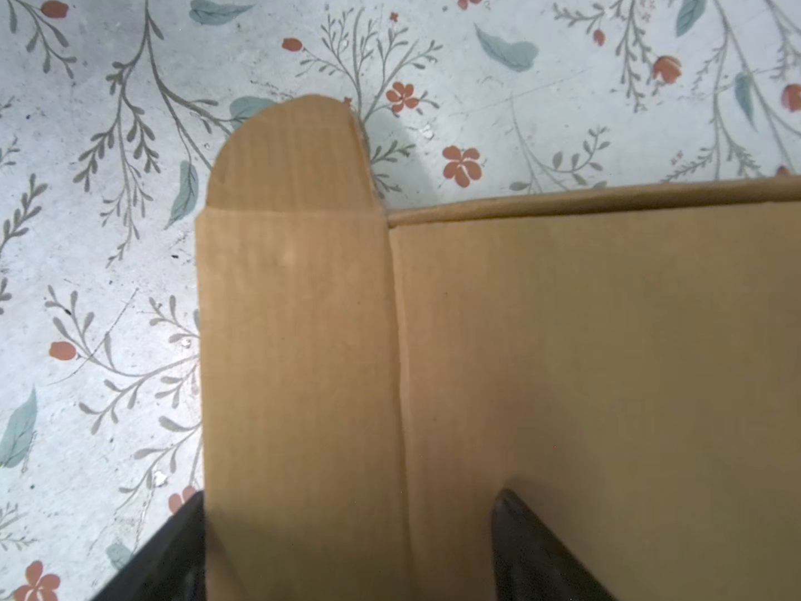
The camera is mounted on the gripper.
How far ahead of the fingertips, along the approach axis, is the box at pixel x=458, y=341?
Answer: About 22 millimeters along the axis.
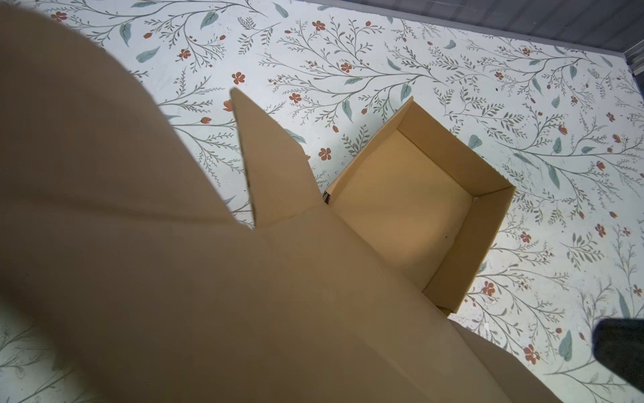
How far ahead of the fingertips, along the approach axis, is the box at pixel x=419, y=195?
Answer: About 188 millimeters along the axis.
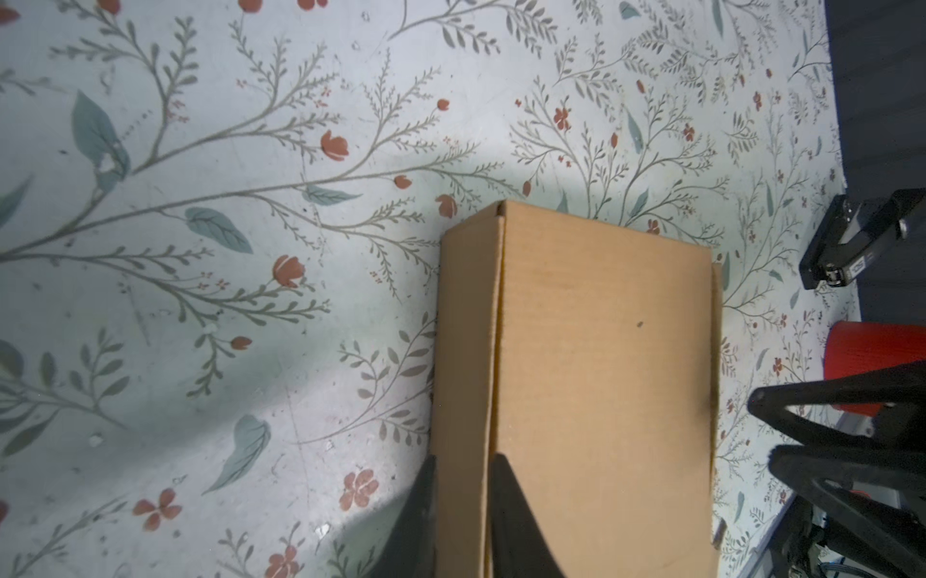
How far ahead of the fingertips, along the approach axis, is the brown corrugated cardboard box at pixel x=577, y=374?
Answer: About 39 millimeters along the axis.
